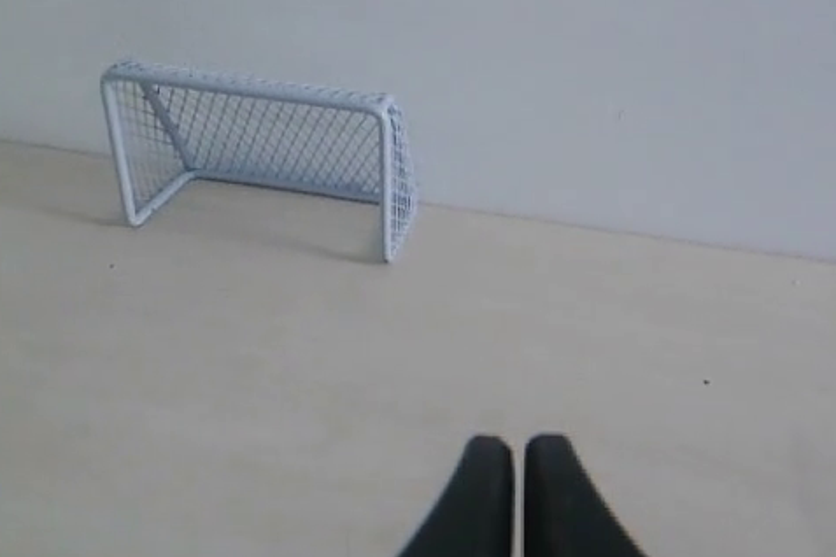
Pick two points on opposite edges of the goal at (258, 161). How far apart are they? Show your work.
Real size ≈ 21.4 cm
Opposite edges: (110, 141), (414, 182)
Apparent size = √((414 - 110)² + (182 - 141)²) = 307 px
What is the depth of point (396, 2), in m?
0.613
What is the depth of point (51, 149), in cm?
73.6
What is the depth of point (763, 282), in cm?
65.8
